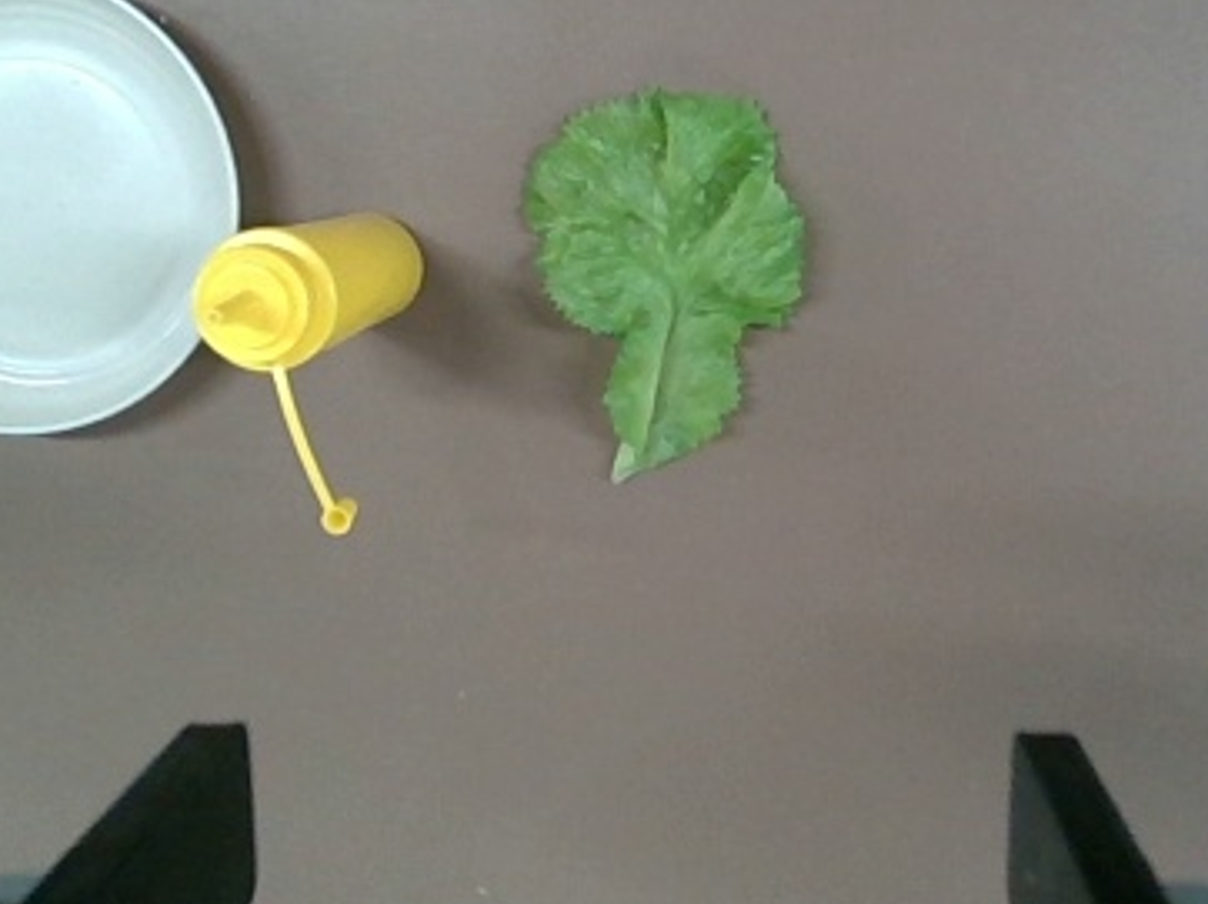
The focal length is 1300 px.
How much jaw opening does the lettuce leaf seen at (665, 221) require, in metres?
Best guess: 0.110 metres.
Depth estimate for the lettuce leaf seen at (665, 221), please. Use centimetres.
Roughly 55.1 centimetres from the viewpoint.
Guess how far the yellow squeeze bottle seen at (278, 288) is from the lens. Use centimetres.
41.8 centimetres from the camera.
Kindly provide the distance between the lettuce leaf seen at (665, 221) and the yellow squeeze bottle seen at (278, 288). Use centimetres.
Roughly 18.1 centimetres.
